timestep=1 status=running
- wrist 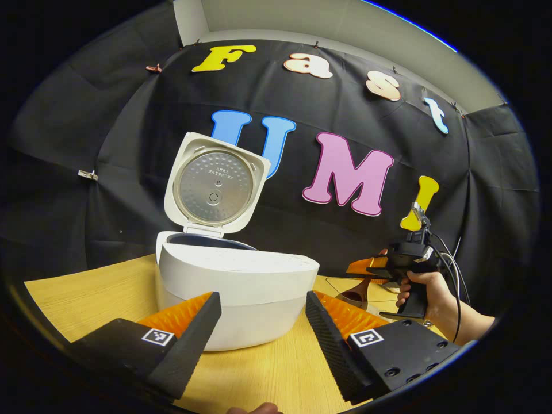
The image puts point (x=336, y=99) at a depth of 0.638 m.
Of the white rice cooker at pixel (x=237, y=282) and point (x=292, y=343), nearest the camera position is the white rice cooker at pixel (x=237, y=282).
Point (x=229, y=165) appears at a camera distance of 0.414 m.
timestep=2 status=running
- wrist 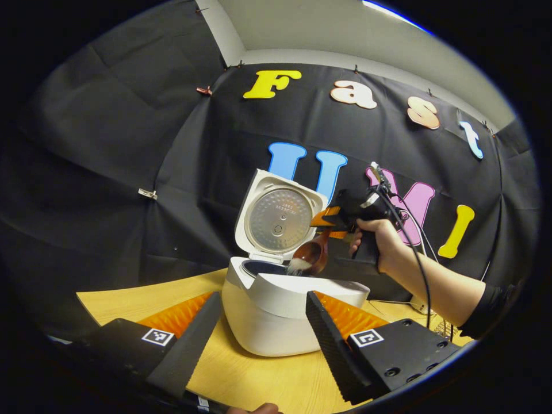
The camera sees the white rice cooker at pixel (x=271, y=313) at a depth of 0.201 m.
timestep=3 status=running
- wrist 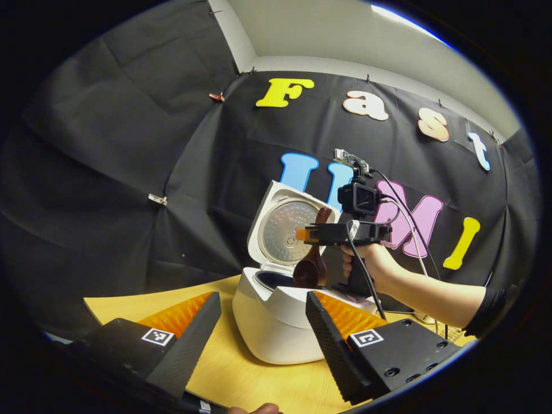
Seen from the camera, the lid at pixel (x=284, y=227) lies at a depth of 0.484 m.
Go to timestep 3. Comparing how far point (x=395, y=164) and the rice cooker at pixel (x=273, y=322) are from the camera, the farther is point (x=395, y=164).
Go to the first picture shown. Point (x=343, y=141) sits 0.641 m from the camera.
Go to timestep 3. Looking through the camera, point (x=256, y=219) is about 0.459 m away.
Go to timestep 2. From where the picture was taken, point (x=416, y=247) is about 0.586 m away.
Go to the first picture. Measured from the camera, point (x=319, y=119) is 0.640 m away.
